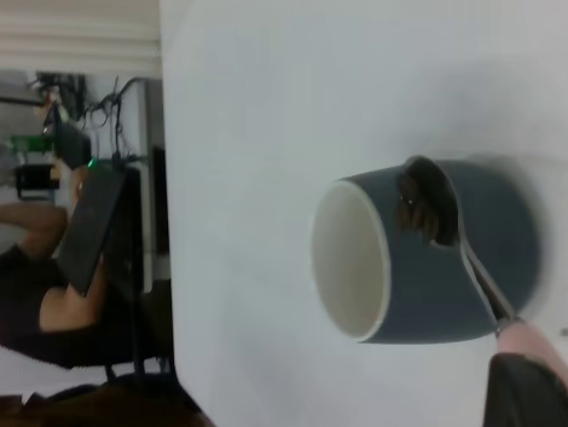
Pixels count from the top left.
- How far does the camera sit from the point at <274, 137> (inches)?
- 24.7 in
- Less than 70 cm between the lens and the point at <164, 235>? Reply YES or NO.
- NO
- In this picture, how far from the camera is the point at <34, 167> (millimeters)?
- 2121 mm
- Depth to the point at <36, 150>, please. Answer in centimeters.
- 231.8 cm
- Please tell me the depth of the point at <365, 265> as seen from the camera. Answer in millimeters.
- 387 mm
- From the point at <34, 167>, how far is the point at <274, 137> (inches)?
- 65.2 in
